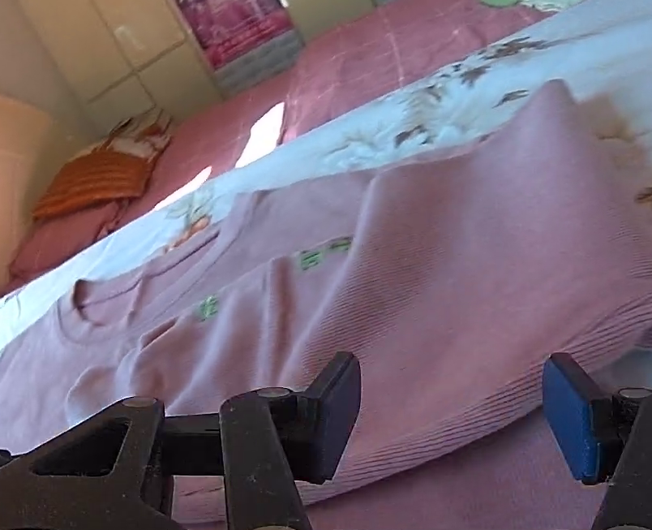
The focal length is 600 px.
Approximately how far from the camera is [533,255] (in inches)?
9.02

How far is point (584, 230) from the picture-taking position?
0.726 feet

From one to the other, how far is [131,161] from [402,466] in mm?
1735

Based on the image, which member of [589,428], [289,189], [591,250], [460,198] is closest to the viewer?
[589,428]

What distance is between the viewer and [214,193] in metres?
0.47

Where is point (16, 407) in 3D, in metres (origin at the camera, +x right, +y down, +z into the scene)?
(-0.224, 0.102, 0.383)

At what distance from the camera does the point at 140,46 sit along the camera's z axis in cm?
232.3

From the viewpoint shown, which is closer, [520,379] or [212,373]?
[520,379]

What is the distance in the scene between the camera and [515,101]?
0.34 meters

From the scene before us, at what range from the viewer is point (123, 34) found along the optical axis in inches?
90.12

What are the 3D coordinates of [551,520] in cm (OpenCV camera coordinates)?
(5.9, 7.2, 14.8)

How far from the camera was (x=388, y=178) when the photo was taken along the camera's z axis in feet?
1.03

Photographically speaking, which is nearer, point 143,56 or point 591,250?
point 591,250

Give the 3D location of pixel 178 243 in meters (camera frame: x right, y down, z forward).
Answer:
(-0.109, -0.015, 0.436)

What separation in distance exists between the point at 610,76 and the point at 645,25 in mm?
65

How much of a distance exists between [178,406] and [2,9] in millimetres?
2408

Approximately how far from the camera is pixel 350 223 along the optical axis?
0.33m

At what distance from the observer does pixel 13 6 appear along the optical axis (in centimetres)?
211.2

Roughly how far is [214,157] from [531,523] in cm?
152.9

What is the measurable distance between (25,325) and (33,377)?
0.10 m

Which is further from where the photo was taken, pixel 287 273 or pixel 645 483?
pixel 287 273

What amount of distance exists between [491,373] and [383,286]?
0.269ft

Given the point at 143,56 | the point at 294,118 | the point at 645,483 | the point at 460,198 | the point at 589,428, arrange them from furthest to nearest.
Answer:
1. the point at 143,56
2. the point at 294,118
3. the point at 460,198
4. the point at 589,428
5. the point at 645,483
